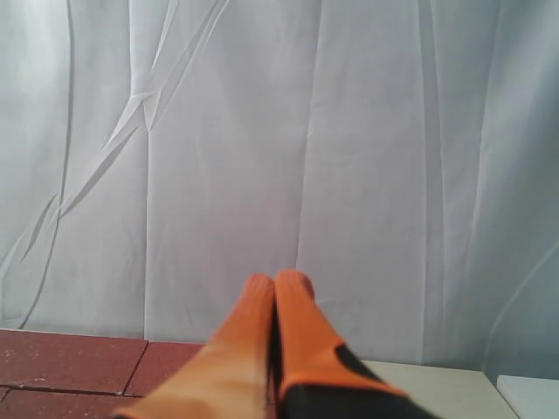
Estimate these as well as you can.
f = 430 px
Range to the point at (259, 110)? 66.4 centimeters
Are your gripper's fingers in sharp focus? No, they look blurry.
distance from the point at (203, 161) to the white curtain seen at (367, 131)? 26.1 centimeters
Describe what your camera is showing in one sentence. Orange and black gripper fingers reach forward over a reddish-brown tiled surface and a cream-coloured one, with a creased pale grey sheet of fabric hanging behind.
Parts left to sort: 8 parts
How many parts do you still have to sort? 8 parts
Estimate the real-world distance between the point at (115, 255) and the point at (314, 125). 38.8 centimeters
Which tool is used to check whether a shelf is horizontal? A spirit level
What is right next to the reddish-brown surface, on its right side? A cream-coloured surface
